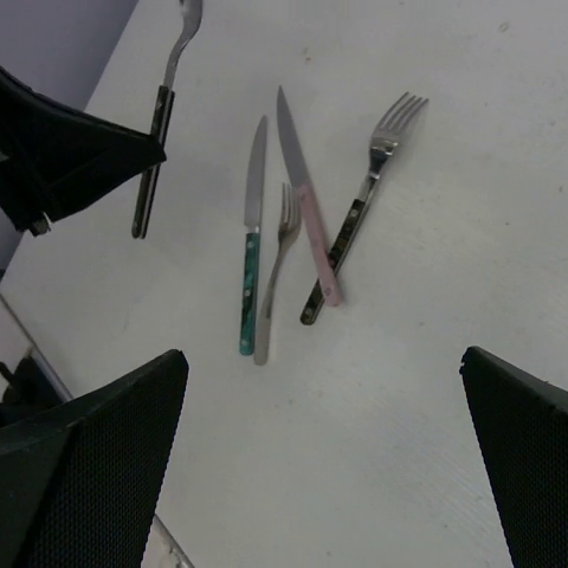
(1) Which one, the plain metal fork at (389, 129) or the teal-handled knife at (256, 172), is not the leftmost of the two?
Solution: The plain metal fork
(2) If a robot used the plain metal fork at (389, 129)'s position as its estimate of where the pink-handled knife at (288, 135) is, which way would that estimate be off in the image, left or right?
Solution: Right
